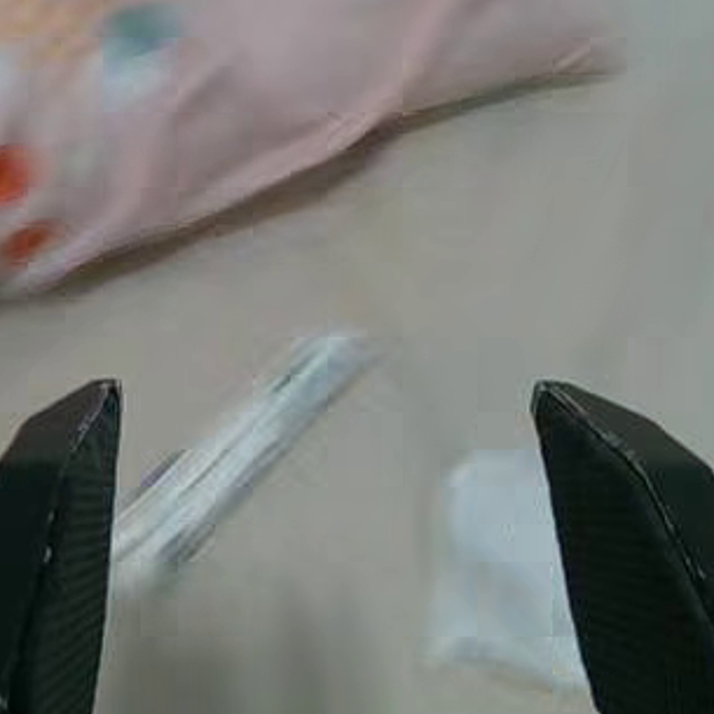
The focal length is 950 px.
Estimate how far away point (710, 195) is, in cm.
49.3
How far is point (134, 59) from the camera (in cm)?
38.0
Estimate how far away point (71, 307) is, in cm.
43.0
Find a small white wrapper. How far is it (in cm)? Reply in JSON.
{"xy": [232, 450], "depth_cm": 39.4}
